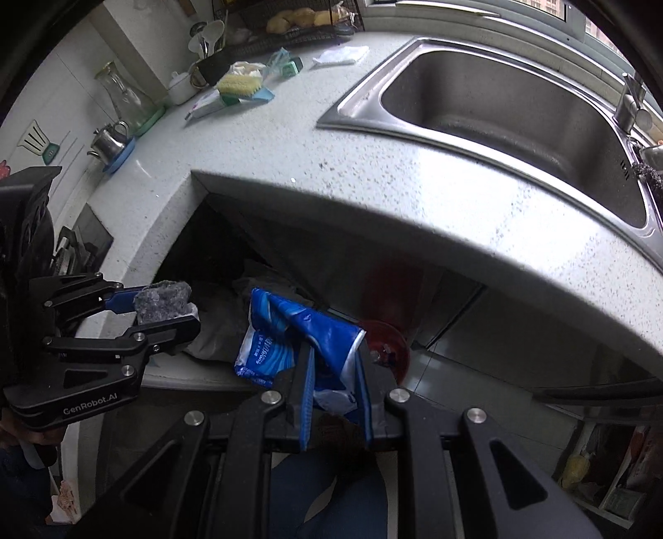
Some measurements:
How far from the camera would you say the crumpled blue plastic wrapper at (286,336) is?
It's roughly 13 centimeters from the lens.
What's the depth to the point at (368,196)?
18 centimeters.
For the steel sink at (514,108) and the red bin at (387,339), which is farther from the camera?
The red bin is the more distant one.
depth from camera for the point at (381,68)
The depth is 26 centimeters.
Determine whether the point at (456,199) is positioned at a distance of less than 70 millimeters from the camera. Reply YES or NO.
NO
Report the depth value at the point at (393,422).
I'd estimate 7 centimeters.
